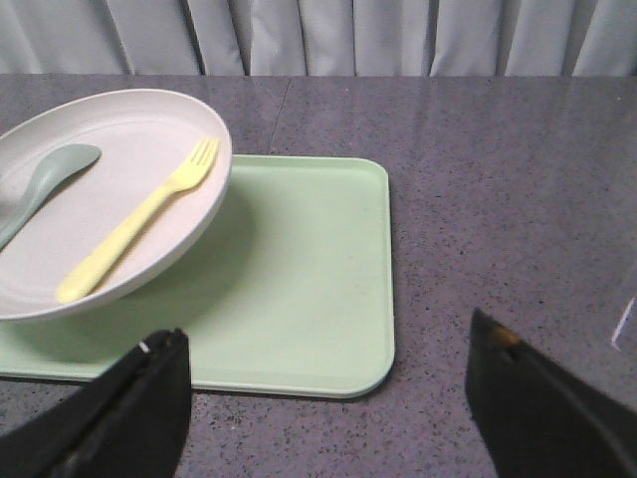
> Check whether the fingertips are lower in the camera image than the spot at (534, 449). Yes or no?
No
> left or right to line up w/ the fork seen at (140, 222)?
left
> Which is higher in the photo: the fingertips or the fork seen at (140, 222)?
The fork seen at (140, 222)
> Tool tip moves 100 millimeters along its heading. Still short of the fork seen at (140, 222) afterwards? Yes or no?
Yes
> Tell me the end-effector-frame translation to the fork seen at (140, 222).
Left by 139 millimeters; down by 59 millimeters; forward by 258 millimeters
